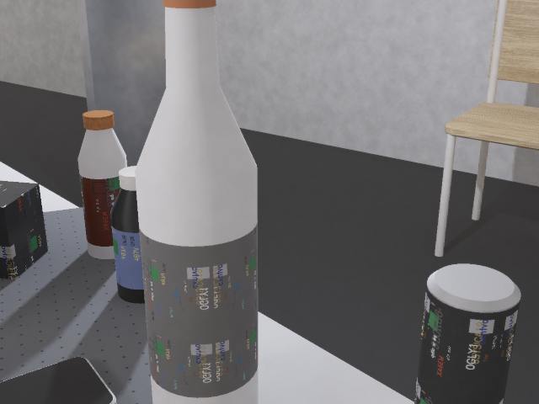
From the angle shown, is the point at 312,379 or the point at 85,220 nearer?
the point at 312,379

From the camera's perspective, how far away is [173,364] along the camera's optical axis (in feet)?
1.42

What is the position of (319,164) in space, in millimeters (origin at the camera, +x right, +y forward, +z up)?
(239, 3197, 178)

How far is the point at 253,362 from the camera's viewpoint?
1.501ft

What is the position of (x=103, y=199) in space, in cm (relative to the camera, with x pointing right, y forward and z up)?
(-17.0, 68.5, 0.3)

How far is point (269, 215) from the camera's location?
8.631ft

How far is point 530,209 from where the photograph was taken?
268.5 cm

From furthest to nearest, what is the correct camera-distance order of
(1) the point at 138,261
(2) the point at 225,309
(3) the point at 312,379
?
1. (1) the point at 138,261
2. (3) the point at 312,379
3. (2) the point at 225,309

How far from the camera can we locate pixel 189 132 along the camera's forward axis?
38.5 centimetres

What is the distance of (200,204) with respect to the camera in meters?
0.39

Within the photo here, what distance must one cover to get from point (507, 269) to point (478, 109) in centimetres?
55.8

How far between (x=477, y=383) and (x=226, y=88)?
3461 mm

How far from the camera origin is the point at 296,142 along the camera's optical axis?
11.561 feet

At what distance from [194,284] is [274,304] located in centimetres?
161.9

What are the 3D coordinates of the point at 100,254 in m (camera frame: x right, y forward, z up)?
(-0.178, 0.710, -0.056)

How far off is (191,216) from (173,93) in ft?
0.24

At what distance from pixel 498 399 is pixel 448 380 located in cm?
3.6

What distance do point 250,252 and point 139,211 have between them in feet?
0.24

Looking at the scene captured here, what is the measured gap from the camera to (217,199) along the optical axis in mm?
391

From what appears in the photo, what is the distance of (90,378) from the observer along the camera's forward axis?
0.51 meters

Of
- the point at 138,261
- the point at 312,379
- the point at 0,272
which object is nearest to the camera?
the point at 312,379

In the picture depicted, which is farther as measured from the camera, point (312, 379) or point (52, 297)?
point (52, 297)

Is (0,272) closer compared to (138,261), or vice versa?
(138,261)
